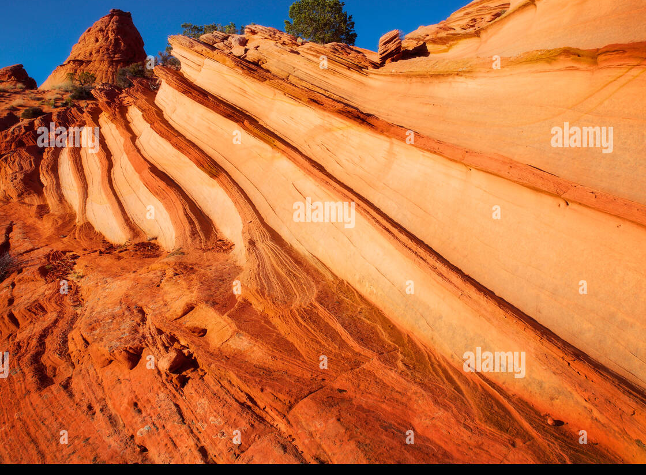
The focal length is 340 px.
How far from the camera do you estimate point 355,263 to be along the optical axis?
632cm

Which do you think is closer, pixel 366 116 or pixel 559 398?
pixel 559 398

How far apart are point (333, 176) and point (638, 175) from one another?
5284 mm

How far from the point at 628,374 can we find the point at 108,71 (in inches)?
1715

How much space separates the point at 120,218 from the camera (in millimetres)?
9978

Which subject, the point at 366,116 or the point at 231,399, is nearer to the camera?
the point at 231,399

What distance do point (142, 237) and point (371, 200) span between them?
21.0 ft

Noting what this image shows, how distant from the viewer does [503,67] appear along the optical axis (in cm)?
696

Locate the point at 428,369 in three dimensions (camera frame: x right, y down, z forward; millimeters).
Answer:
(1431, 1789, 4581)

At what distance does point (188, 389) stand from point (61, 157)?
14.2 metres

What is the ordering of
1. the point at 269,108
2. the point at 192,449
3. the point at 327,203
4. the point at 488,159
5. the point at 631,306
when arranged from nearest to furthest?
the point at 192,449
the point at 631,306
the point at 488,159
the point at 327,203
the point at 269,108

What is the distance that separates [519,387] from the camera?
4.25 metres

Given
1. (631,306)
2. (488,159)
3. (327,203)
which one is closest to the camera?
(631,306)

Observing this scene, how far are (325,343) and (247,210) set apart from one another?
417 cm

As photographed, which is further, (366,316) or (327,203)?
(327,203)

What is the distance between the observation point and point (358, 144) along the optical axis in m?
7.85

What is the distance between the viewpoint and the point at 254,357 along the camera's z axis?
472 cm

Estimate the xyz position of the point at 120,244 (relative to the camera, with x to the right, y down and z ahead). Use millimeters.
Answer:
(-5578, 198, 9378)

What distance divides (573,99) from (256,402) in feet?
22.8

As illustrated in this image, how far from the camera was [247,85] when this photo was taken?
1073 centimetres

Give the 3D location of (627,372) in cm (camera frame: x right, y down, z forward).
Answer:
(371, 164, 412)

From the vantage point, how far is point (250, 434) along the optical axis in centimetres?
371

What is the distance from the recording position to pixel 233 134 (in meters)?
9.72
